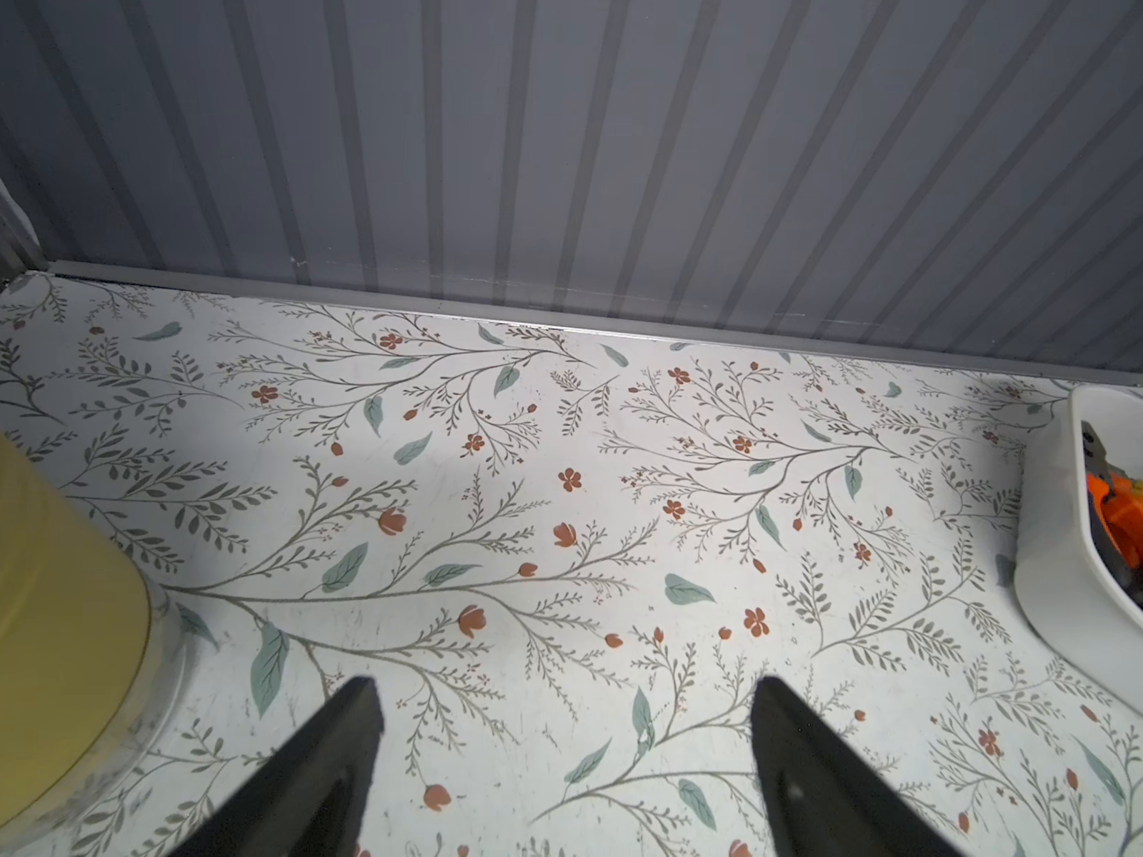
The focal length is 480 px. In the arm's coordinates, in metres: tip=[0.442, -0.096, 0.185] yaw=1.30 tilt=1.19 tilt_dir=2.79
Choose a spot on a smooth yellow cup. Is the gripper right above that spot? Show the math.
Smooth yellow cup: at (13, 602)
Spot straight below the gripper: (489, 799)
Offset right in the image ≈ -0.143 m
Offset up in the image ≈ 0.029 m
Image right, in the arm's axes = (cos(yaw), sin(yaw)) = (cos(1.30), sin(1.30)) = (0.267, 0.964)
Image up, in the arm's axes = (-sin(yaw), cos(yaw)) = (-0.964, 0.267)
Move = offset right · image right + offset up · image up = -0.143 · (0.267, 0.964) + 0.029 · (-0.964, 0.267) = (-0.066, -0.130) m
Goal = tip + move = (0.442, -0.096) + (-0.066, -0.130) = (0.376, -0.226) m
Length of the move = √((-0.066)² + (-0.130)²) = 0.146 m
Lined up (within 0.02 m)? 0.146 ≥ 0.02, so no
